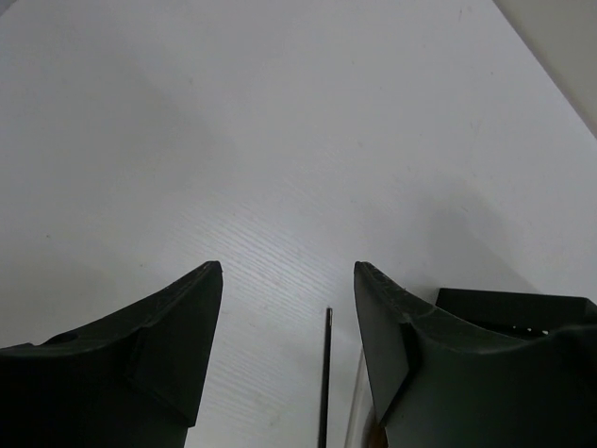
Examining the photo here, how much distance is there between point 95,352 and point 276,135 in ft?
0.830

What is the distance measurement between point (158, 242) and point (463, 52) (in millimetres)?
394

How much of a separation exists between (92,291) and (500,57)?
1.670 feet

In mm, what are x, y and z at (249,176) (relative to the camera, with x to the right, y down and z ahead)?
(-37, -36, 281)

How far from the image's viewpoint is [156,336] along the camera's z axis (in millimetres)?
82

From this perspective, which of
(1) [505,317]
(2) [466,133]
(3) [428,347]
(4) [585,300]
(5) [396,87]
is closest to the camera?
(3) [428,347]

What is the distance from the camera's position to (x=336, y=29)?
0.335m

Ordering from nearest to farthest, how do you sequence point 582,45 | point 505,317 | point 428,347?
point 428,347 → point 505,317 → point 582,45

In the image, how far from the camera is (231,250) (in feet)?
0.879

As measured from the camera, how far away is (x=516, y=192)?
0.448 m

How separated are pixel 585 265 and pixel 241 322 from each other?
51.0 cm

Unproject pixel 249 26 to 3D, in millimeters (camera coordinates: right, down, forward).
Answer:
(-39, -156, 293)

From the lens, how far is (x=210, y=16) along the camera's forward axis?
0.912ft

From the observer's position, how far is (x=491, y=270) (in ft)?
1.351

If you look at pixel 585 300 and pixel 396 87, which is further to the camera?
pixel 396 87

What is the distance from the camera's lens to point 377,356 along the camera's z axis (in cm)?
10.1

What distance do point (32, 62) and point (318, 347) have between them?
273 mm

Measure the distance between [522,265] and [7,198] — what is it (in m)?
0.500

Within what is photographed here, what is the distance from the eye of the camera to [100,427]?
64mm

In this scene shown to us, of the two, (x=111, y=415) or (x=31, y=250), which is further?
(x=31, y=250)

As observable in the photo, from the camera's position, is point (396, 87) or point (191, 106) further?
point (396, 87)

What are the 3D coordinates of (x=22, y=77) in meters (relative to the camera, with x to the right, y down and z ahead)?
(-0.163, -0.086, 0.217)

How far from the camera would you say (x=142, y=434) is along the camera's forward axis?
0.077 metres
